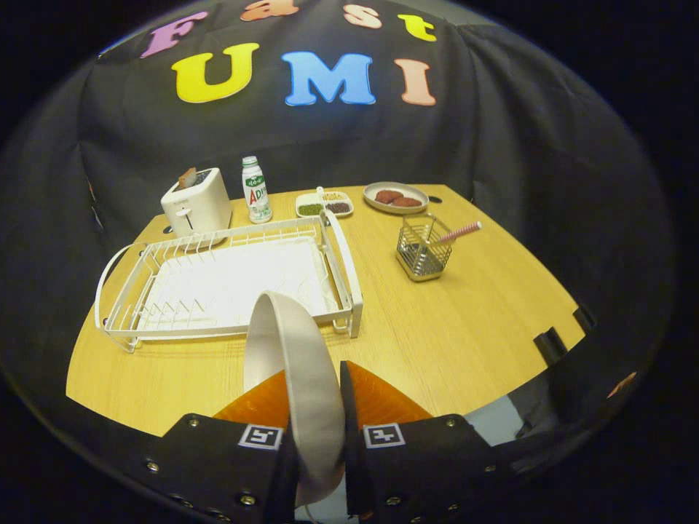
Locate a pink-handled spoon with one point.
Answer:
[457,233]

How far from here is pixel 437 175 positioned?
990 mm

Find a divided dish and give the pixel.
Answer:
(324, 204)

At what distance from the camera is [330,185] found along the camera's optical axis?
900 millimetres

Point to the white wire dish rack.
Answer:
[220,287]

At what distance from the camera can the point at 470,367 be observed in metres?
0.252

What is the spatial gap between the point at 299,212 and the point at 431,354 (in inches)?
19.38

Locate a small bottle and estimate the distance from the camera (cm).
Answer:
[255,191], 51.5 cm

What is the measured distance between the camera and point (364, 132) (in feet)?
2.594

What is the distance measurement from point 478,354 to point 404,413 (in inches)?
9.93

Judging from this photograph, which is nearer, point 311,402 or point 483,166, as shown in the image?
point 311,402

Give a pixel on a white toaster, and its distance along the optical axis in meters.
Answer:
[196, 206], 0.420 meters

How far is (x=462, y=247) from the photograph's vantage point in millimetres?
487

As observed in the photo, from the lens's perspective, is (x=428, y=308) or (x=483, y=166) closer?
(x=428, y=308)

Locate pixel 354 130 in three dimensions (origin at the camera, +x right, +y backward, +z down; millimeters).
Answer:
(31, -778, -573)

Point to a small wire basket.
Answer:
[424,252]

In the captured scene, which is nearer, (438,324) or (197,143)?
(438,324)

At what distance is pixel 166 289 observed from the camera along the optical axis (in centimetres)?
37.3

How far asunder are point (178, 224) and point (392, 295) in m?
0.475

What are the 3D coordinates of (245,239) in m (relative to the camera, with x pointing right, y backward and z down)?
(-0.243, -0.519, -0.062)

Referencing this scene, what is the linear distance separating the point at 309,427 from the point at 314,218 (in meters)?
0.423

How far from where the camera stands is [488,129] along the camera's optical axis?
774mm

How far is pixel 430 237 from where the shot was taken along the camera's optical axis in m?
0.440
